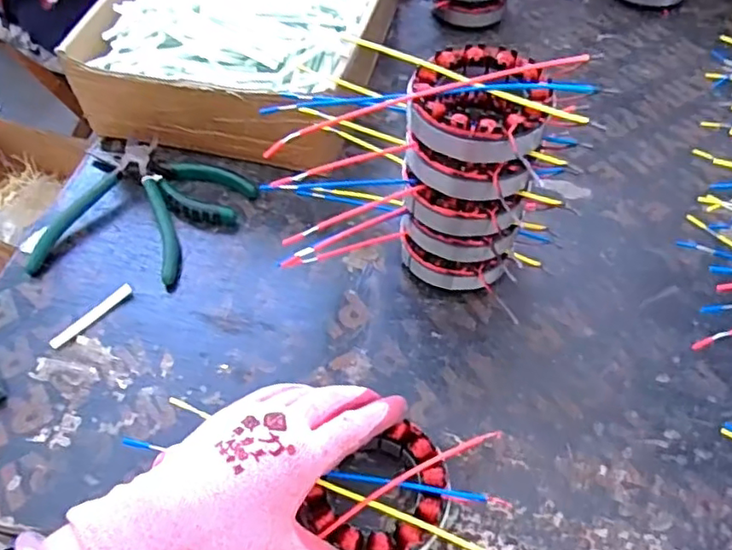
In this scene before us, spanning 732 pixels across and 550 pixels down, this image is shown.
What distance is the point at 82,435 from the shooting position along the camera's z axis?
405 millimetres

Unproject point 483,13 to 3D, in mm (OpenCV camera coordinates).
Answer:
(132, -296, 688)

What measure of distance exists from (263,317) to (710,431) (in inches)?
12.37

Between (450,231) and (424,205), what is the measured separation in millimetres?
28

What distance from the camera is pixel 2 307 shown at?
458mm

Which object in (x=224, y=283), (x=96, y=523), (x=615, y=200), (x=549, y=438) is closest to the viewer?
(x=96, y=523)

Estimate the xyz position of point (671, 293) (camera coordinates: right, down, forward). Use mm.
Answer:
(235, 14, 478)

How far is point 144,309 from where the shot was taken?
46.0 cm

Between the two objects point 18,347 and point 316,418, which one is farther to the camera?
point 18,347

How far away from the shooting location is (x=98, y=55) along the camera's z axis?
523 millimetres

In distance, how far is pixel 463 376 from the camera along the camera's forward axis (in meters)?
0.433

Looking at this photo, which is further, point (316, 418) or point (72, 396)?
point (72, 396)

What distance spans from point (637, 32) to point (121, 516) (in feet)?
2.318

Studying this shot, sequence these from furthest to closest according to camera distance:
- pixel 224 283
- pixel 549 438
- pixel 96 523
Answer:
1. pixel 224 283
2. pixel 549 438
3. pixel 96 523

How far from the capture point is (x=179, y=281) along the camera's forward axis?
47.5 cm

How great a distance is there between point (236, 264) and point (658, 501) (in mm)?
335

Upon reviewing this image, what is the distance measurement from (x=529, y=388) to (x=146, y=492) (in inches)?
10.06

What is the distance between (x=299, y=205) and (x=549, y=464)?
0.282m

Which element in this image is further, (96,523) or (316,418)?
(316,418)

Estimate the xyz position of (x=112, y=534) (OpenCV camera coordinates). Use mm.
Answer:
(-112, 114, 275)

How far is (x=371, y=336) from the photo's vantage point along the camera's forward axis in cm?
45.3

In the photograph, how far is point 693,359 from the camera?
0.443 m

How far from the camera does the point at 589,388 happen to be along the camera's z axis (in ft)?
1.404
